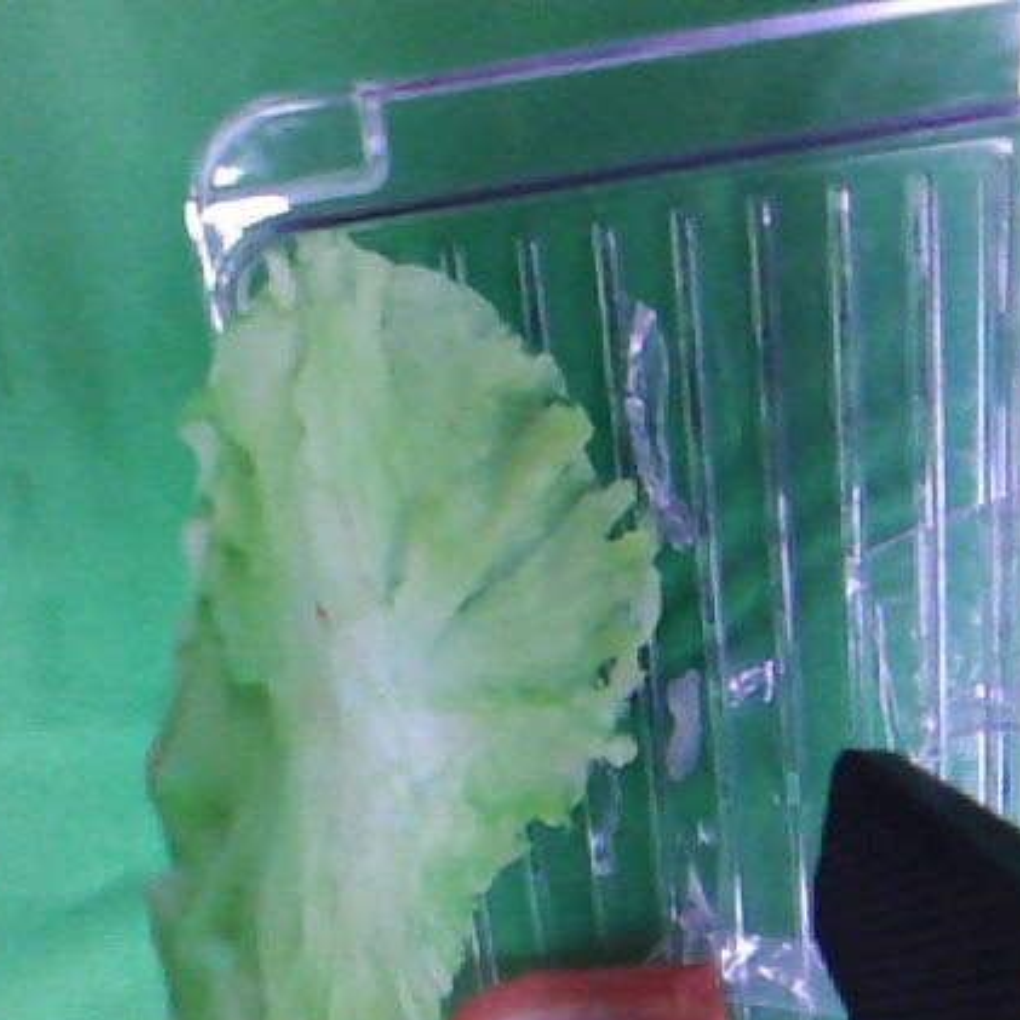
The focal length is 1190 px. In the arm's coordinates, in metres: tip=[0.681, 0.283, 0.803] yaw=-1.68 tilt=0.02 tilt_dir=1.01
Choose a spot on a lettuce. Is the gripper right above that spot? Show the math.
Lettuce: at (396, 730)
Going straight down, the gripper lands at: (392, 637)
Offset right in the image ≈ 0.002 m
Offset up in the image ≈ -0.015 m
Image right, in the arm's axes = (cos(yaw), sin(yaw)) = (cos(-1.68), sin(-1.68)) = (-0.109, -0.994)
Image up, in the arm's axes = (-sin(yaw), cos(yaw)) = (0.994, -0.109)
Move = offset right × image right + offset up × image up = 0.002 × (-0.109, -0.994) + (-0.015) × (0.994, -0.109) = (-0.015, 0.000) m
Goal = tip + move = (0.681, 0.283) + (-0.015, 0.000) = (0.666, 0.283) m
Distance to move = √((-0.015)² + 0.000²) = 0.015 m
Lined up (within 0.02 m)? 0.015 < 0.02, so yes
